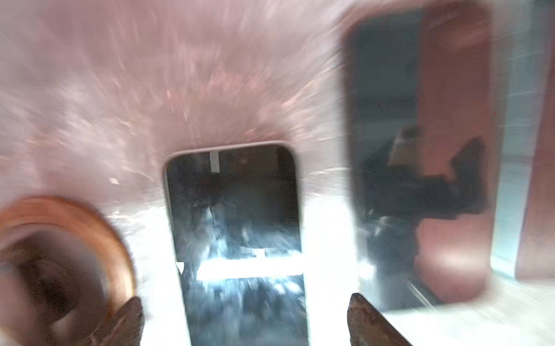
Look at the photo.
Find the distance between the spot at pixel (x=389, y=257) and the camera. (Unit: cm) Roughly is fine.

15 centimetres

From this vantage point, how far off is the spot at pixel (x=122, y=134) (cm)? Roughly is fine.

12 centimetres

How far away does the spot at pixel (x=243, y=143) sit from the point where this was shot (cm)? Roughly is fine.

13 centimetres

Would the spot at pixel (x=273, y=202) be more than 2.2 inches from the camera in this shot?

yep

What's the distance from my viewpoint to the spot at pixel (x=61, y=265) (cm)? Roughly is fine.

12 centimetres

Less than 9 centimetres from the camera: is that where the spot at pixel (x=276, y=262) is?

nope

